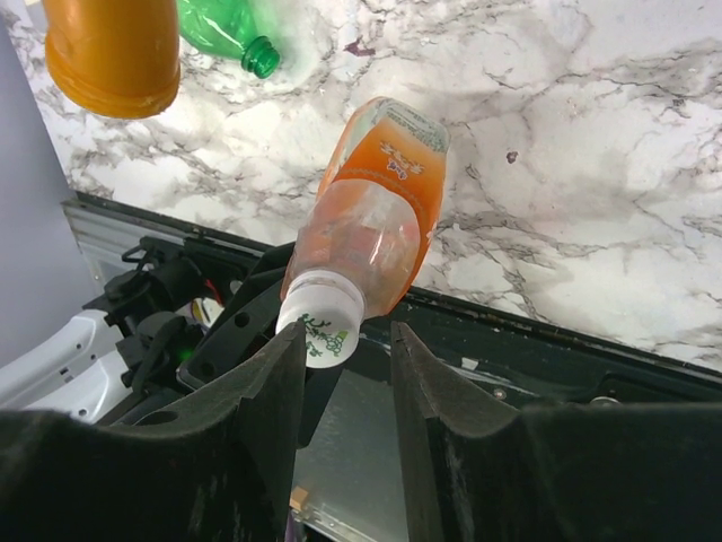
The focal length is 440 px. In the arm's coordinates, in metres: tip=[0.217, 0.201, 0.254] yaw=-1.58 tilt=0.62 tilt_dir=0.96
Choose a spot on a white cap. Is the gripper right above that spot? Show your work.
White cap: at (327, 302)
Going straight down, the gripper lands at: (365, 313)
Gap right in the picture: about -0.010 m
Gap up in the picture: about 0.007 m
Picture right, in the arm's axes = (cos(yaw), sin(yaw)) = (cos(-1.58), sin(-1.58)) = (-0.009, -1.000)
Picture up, in the arm's axes = (-sin(yaw), cos(yaw)) = (1.000, -0.009)
Move = gap right * picture right + gap up * picture up = -0.010 * (-0.009, -1.000) + 0.007 * (1.000, -0.009) = (0.007, 0.010) m
New position = tip + move = (0.217, 0.201) + (0.007, 0.010) = (0.224, 0.211) m
Length of the move = sqrt(0.007^2 + 0.010^2) = 0.012 m
Lined up (within 0.02 m)? 0.012 < 0.02, so yes
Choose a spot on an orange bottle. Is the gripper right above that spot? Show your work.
Orange bottle: at (111, 50)
Going straight down, the gripper lands at: (365, 313)
Gap right in the picture: about -0.008 m
Gap up in the picture: about 0.089 m
Picture right, in the arm's axes = (cos(yaw), sin(yaw)) = (cos(-1.58), sin(-1.58)) = (-0.009, -1.000)
Picture up, in the arm's axes = (-sin(yaw), cos(yaw)) = (1.000, -0.009)
Move = gap right * picture right + gap up * picture up = -0.008 * (-0.009, -1.000) + 0.089 * (1.000, -0.009) = (0.089, 0.007) m
New position = tip + move = (0.217, 0.201) + (0.089, 0.007) = (0.306, 0.208) m
Length of the move = sqrt(0.089^2 + 0.007^2) = 0.089 m
Lined up (within 0.02 m)? 0.089 >= 0.02, so no
